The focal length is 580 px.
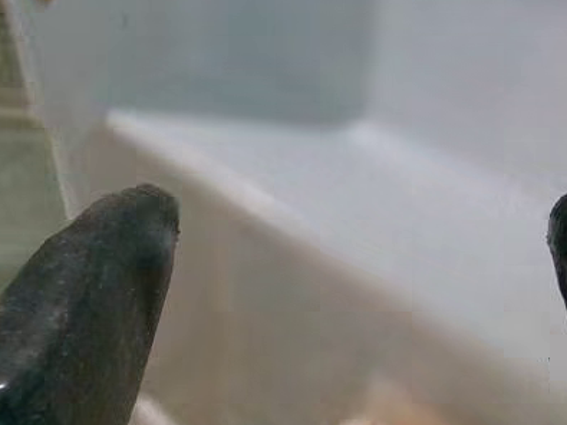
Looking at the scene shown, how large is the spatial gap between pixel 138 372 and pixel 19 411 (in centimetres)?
2.9

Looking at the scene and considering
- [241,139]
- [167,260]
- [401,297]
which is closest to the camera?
[167,260]

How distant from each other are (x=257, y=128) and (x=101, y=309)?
19.3 cm

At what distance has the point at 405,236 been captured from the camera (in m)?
0.205

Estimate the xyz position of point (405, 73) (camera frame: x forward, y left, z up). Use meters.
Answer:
(0.218, -0.046, 0.053)

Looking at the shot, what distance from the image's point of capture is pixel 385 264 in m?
0.195

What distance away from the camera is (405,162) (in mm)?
230

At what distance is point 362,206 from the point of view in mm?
218

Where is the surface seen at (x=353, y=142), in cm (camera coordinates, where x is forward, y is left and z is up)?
(24.2, -2.9, 2.9)

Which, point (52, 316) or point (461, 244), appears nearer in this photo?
point (52, 316)

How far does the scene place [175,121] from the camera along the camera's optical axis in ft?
0.863

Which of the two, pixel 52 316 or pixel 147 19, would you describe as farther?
pixel 147 19

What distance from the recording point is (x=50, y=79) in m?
0.262

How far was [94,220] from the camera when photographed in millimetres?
81

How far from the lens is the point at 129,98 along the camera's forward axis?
0.270 metres

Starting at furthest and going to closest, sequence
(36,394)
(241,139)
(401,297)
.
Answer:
(241,139)
(401,297)
(36,394)

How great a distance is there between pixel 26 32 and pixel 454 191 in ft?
0.612

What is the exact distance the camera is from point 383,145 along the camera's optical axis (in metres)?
0.236

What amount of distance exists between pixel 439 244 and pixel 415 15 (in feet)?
0.268

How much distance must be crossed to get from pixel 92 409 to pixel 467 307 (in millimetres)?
134

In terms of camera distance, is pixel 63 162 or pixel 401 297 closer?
pixel 401 297

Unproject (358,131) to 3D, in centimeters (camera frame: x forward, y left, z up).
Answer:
(24.2, -3.1, 3.4)
